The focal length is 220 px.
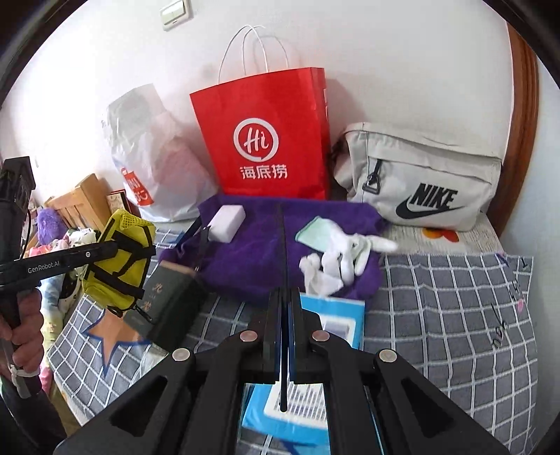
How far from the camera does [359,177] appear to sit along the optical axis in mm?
370

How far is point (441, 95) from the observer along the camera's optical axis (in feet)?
0.94

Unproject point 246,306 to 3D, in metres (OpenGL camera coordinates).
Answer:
(-0.056, -0.099, -0.300)

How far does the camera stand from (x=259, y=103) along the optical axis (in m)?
0.30

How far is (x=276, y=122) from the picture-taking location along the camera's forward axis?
0.32m

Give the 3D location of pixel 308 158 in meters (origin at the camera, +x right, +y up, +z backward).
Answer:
(0.042, 0.139, -0.357)

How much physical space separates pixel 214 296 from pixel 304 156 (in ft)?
0.91

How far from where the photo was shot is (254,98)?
0.979 feet

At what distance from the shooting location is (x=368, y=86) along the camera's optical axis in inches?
13.08

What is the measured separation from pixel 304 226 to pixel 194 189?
0.25 m

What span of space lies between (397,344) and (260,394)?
6.91 inches

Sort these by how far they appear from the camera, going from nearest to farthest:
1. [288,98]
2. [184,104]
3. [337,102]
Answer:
1. [288,98]
2. [337,102]
3. [184,104]

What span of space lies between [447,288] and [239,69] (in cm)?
57.7

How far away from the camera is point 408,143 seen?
29.0 centimetres

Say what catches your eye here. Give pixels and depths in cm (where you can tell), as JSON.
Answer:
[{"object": "thin black strap", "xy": [284, 248]}, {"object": "dark green box", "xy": [168, 298], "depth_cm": 25.1}]

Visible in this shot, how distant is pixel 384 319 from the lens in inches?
9.86

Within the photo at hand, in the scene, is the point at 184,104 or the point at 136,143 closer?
the point at 136,143

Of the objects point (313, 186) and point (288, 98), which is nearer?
point (288, 98)
